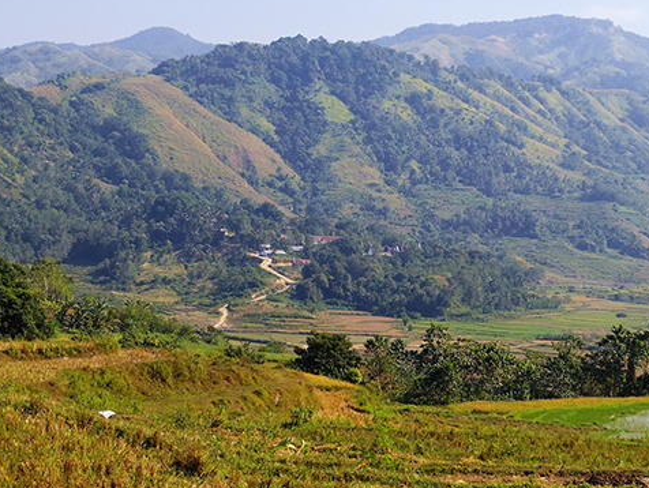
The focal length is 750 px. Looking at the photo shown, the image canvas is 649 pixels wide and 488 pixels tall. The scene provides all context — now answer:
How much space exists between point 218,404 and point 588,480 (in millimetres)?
18040

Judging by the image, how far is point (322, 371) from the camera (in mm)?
55611

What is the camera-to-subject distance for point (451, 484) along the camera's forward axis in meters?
16.7

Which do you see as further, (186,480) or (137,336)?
(137,336)

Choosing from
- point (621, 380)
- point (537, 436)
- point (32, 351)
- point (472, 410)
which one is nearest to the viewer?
point (537, 436)

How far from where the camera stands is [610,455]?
24617 millimetres

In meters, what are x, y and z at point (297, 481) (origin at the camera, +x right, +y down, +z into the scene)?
(-0.46, 4.32, 14.03)

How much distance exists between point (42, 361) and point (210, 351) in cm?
4507

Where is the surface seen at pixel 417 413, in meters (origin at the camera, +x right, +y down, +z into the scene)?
(5.06, 9.11, 40.66)

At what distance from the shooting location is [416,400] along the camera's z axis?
59280 mm

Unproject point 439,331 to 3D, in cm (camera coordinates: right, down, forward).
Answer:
(1074, 816, 6964)

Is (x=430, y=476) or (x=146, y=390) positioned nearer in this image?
(x=430, y=476)

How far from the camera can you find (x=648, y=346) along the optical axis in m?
61.3

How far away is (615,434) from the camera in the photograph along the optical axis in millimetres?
36208

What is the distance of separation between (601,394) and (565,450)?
41.0 m

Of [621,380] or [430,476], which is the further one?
[621,380]

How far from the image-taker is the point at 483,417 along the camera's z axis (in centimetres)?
4249

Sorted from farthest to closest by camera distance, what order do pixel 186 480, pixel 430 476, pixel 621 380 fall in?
1. pixel 621 380
2. pixel 430 476
3. pixel 186 480

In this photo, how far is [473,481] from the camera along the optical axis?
17.6m

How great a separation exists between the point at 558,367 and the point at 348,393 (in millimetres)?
29199

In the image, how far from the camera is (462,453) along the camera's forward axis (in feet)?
77.3

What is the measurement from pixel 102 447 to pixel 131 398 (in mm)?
16230

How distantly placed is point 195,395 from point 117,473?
794 inches
